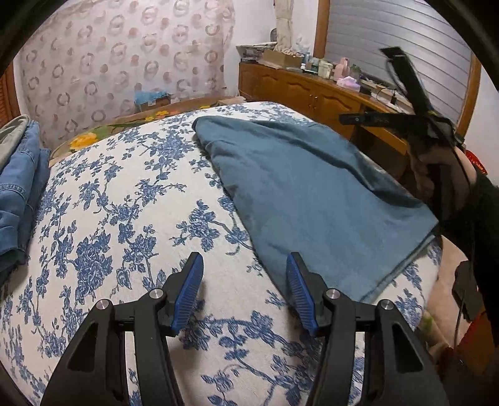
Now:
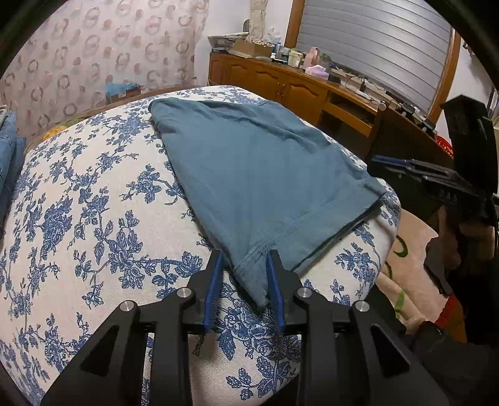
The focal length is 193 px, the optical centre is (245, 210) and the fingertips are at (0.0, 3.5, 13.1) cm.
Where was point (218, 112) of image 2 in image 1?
[271, 133]
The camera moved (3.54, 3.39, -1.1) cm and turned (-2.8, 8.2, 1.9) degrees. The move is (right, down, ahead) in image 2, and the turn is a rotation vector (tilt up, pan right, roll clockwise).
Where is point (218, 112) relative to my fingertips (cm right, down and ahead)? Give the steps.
Match in image 1: (271, 133)
Lens distortion: too large to triangulate
Depth by eye ≈ 25.7 cm
Right of the camera ≈ -3.9 cm
Down from the camera ≈ -14.4 cm
From the fingertips = (right, down, depth) - fingertips = (-3.9, -14.4, 25.7) - (0.0, 3.5, 13.1) = (-3.9, -17.9, 12.6) cm
Between the fingers? no
